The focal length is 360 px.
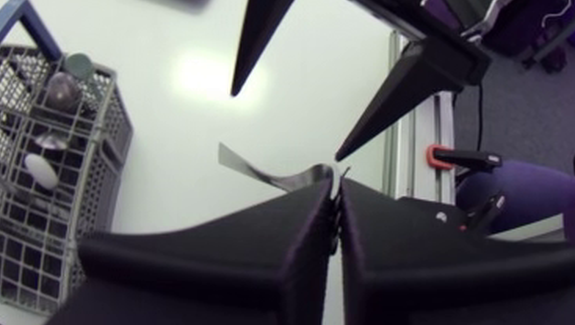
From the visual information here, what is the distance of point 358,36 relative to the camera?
509 mm

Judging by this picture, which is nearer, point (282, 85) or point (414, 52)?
point (414, 52)

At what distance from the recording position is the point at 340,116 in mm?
457

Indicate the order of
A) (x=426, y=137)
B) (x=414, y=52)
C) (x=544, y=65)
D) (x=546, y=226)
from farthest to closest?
1. (x=544, y=65)
2. (x=426, y=137)
3. (x=546, y=226)
4. (x=414, y=52)

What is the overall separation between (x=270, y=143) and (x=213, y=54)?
0.141 metres

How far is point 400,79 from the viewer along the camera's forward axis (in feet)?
0.575

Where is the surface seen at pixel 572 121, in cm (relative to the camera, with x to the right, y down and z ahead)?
(173.3, -16.8, 166.0)

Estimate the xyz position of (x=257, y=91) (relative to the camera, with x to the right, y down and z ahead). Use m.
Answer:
(-0.038, -0.088, 0.442)

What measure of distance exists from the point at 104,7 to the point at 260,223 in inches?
19.48

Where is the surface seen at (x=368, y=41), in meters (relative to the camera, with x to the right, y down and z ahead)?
(0.123, -0.184, 0.510)

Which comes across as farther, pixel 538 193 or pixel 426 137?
pixel 538 193

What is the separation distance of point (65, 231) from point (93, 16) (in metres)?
0.320

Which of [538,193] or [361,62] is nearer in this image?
[361,62]

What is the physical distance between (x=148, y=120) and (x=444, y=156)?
35.9 centimetres

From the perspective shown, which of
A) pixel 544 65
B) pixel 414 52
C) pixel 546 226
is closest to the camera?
pixel 414 52

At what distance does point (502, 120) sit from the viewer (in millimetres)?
1507

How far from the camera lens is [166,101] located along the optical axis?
410 millimetres

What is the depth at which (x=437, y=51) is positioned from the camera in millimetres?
171

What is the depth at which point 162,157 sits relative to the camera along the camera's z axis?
15.36 inches

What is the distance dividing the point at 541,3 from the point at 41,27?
6.002 feet

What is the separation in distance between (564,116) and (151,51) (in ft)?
7.234

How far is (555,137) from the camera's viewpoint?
1.570 metres

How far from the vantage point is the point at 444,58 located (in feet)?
0.565
